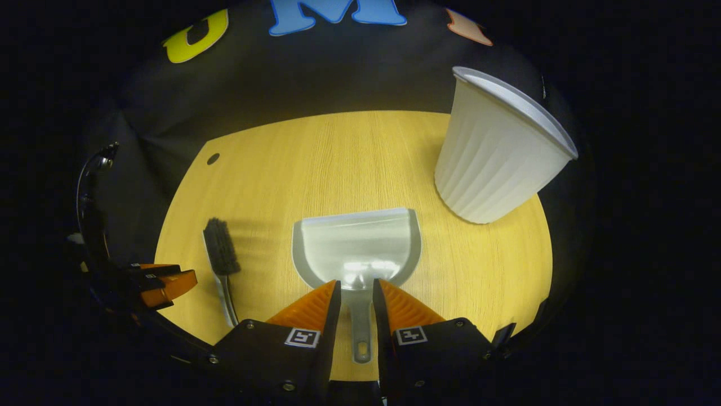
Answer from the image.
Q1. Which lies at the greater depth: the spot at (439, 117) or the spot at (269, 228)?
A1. spot at (439, 117)

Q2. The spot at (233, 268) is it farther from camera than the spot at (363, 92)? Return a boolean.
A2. False

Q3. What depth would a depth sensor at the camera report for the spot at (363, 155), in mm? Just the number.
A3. 363

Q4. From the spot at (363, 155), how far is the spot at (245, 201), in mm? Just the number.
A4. 273

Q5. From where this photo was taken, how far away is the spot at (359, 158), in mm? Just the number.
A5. 361

